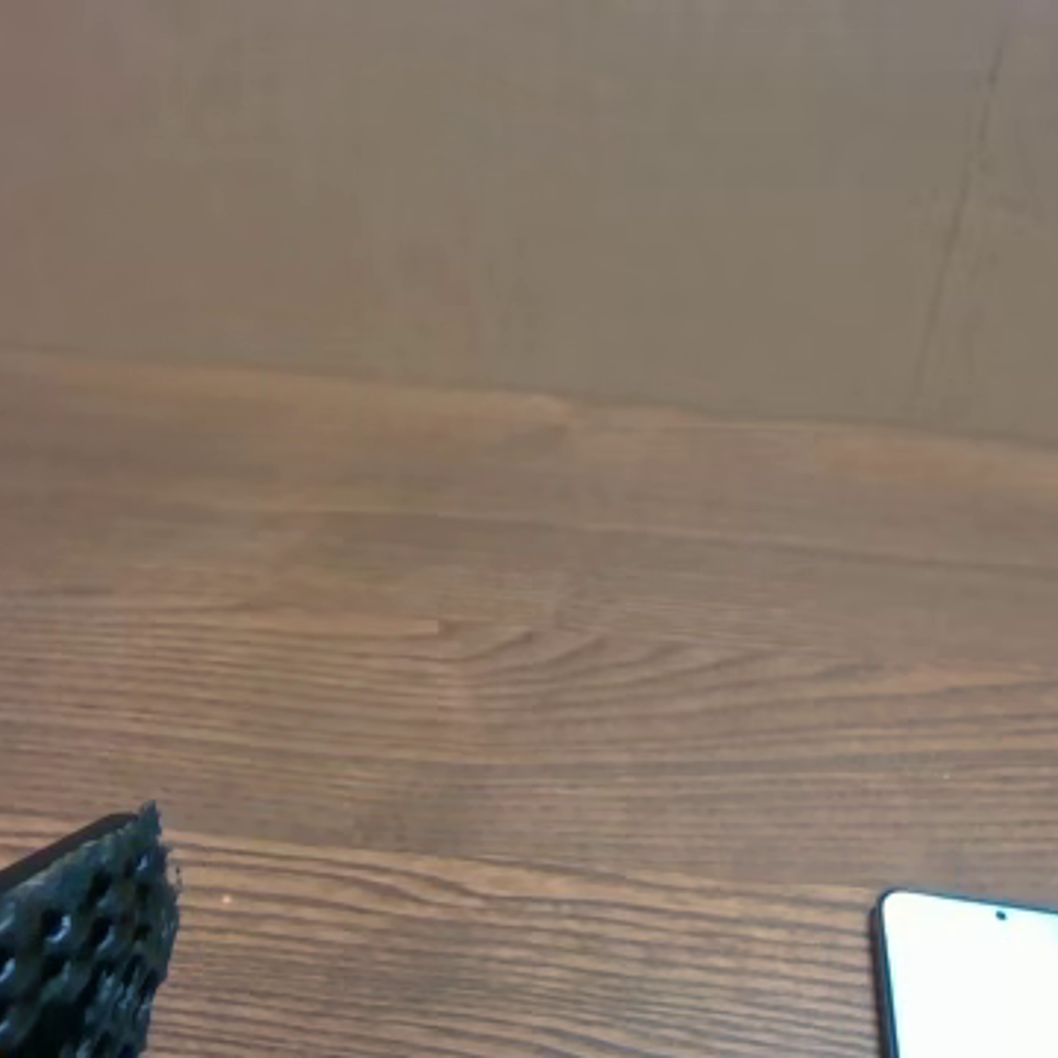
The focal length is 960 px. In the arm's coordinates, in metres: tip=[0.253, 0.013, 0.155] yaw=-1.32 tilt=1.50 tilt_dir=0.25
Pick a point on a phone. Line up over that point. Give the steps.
Phone: at (1015, 983)
Spot straight below the gripper: below the image
Gap right in the image ≈ 0.128 m
Gap up in the image ≈ 0.108 m
Image right, in the arm's axes = (cos(yaw), sin(yaw)) = (cos(-1.32), sin(-1.32)) = (0.248, -0.969)
Image up, in the arm's axes = (-sin(yaw), cos(yaw)) = (0.969, 0.248)
Move = gap right × image right + gap up × image up = 0.128 × (0.248, -0.969) + 0.108 × (0.969, 0.248) = (0.136, -0.097) m
Goal = tip + move = (0.253, 0.013) + (0.136, -0.097) = (0.389, -0.084) m
Length of the move = √(0.136² + (-0.097)²) = 0.167 m
Already lined up (within 0.02 m)? 0.167 ≥ 0.02, so no
